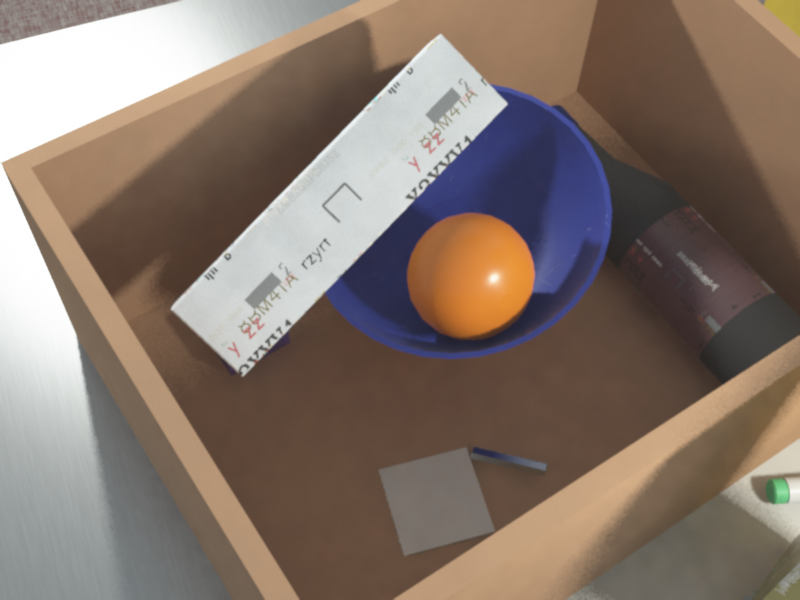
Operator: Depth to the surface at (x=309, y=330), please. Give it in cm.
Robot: approx. 70.3 cm
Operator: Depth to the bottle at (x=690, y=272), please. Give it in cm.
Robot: approx. 66.6 cm
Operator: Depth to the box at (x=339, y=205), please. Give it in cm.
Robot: approx. 55.6 cm
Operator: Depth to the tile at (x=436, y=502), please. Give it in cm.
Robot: approx. 64.2 cm
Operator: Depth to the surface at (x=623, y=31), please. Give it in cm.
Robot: approx. 73.1 cm
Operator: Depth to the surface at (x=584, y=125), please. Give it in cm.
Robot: approx. 79.7 cm
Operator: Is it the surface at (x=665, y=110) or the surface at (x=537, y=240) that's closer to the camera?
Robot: the surface at (x=537, y=240)
